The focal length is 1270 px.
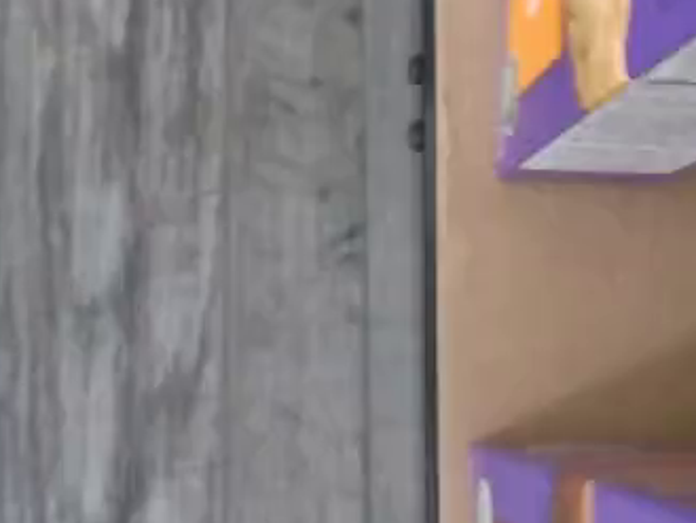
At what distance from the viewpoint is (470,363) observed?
362mm

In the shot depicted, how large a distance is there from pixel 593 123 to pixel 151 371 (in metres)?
0.195

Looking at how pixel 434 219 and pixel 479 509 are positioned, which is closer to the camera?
pixel 479 509

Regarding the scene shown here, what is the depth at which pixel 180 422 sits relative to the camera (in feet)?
1.378

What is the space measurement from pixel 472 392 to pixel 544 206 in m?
0.057

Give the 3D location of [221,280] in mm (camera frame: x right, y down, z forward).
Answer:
(-42, 6, 425)

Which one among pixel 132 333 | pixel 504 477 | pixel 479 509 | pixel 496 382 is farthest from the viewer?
pixel 132 333

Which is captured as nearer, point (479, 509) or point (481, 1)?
point (479, 509)

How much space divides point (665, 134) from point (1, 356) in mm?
232

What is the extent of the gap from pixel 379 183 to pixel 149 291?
86 millimetres

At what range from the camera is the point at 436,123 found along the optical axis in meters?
0.372

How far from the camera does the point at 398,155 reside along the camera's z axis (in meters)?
0.434

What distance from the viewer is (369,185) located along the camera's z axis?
43.2cm

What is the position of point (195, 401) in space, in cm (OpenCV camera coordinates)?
(-5.0, 4.6, 42.1)

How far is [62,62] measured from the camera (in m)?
0.427

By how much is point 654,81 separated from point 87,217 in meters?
0.235

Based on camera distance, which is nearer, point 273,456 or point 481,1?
point 481,1

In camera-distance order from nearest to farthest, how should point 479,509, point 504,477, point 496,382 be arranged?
point 504,477 → point 479,509 → point 496,382

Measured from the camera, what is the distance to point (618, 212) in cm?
36.8

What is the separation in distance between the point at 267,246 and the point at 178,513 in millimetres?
91

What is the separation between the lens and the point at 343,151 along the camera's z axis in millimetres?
432

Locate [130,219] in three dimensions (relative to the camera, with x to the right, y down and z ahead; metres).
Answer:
(-0.073, -0.014, 0.424)

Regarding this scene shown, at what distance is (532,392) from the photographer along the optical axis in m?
0.363
